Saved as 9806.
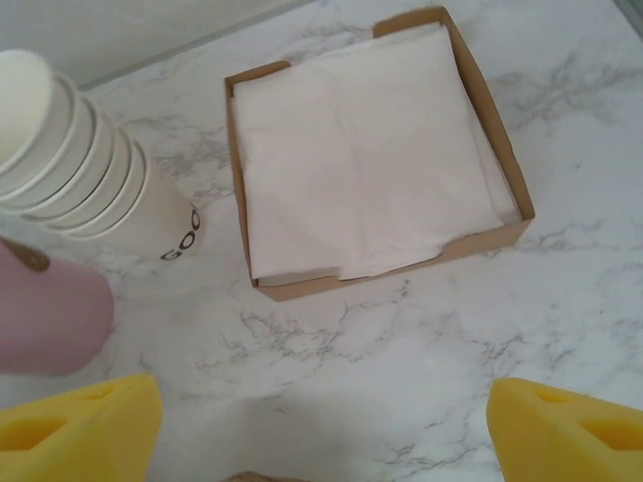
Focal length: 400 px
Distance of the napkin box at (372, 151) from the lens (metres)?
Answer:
0.324 m
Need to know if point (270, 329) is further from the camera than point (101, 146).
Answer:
yes
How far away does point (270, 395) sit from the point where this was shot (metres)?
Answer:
0.321 m
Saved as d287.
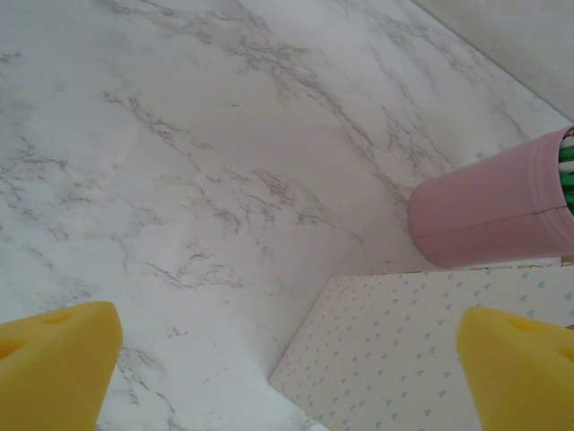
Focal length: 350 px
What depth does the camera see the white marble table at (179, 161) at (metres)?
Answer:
0.302 m
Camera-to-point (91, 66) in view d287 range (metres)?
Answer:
0.289 m
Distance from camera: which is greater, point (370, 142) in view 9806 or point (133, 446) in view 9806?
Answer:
point (370, 142) in view 9806
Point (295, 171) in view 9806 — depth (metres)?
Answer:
0.330 m
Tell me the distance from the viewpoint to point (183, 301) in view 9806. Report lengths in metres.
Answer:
0.365 m
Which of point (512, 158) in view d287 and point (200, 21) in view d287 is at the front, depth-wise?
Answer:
point (512, 158) in view d287
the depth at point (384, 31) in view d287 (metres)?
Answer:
0.437 m
